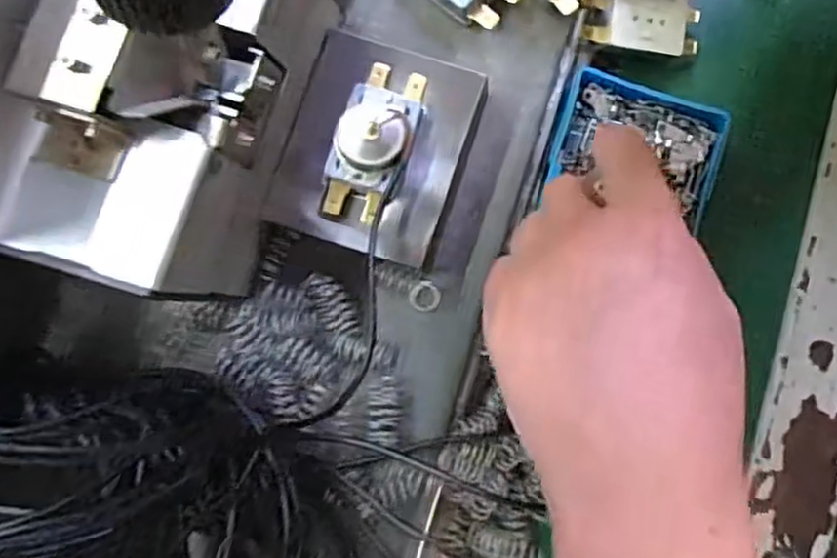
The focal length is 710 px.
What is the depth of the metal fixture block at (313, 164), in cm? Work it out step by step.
Opposite edges: (409, 51), (340, 248)
True size ≈ 8.4 cm
Apparent size = sqrt((409 - 340)^2 + (248 - 51)^2) = 209 px
Distance from the camera = focal length * true size / apparent size = 710 * 8.4 / 209 = 28.5 cm
